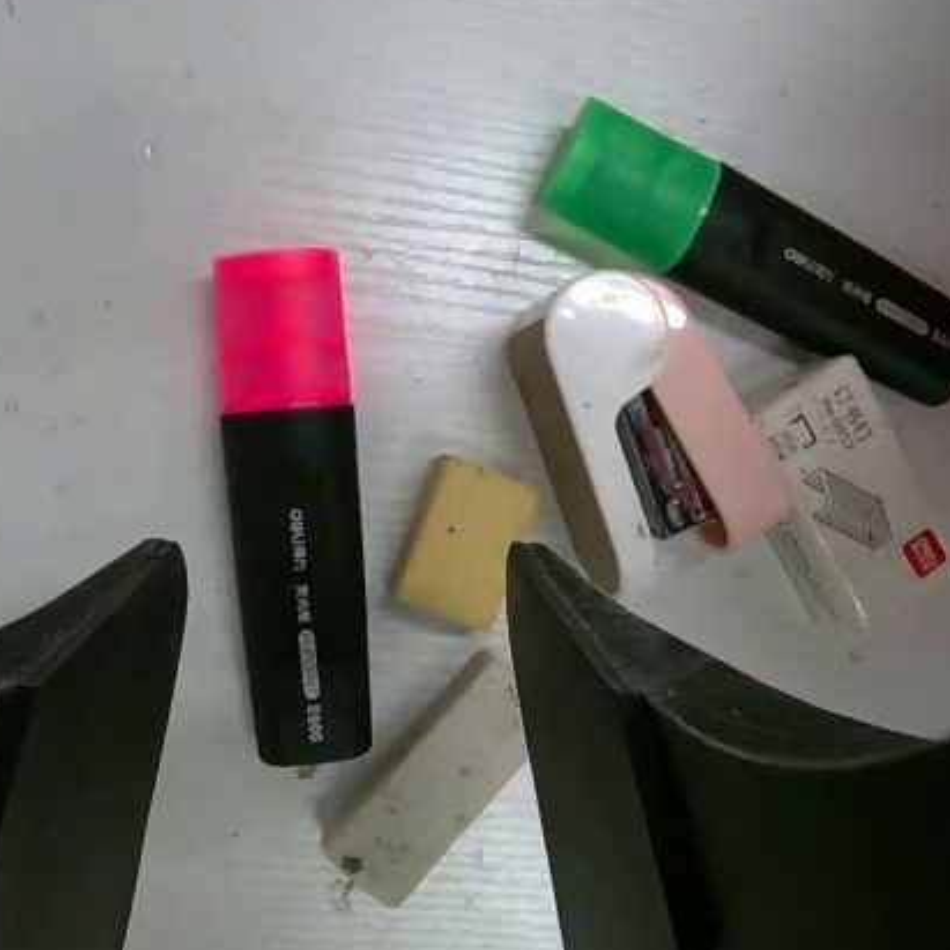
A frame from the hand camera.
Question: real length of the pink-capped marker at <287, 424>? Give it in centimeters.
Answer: ~10 cm

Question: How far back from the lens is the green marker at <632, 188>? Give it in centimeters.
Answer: ~19 cm

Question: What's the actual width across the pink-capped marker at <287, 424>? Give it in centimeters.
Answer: ~3 cm

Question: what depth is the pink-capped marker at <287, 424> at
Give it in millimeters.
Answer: ~179 mm

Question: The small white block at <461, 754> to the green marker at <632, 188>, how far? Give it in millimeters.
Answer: ~124 mm

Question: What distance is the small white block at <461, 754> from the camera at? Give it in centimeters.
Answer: ~19 cm

